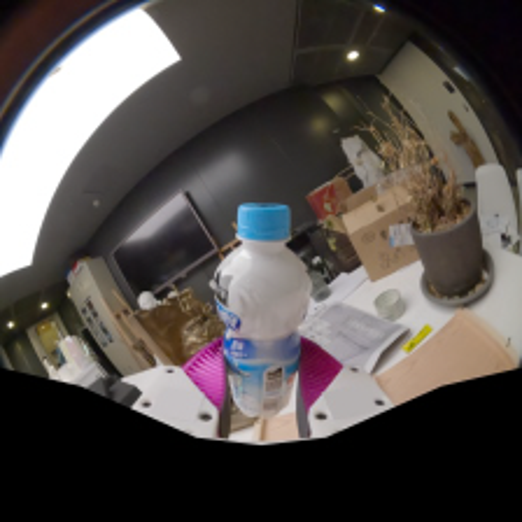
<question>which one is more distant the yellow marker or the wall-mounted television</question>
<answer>the wall-mounted television</answer>
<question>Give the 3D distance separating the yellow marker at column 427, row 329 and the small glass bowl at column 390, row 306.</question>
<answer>around 13.5 centimeters</answer>
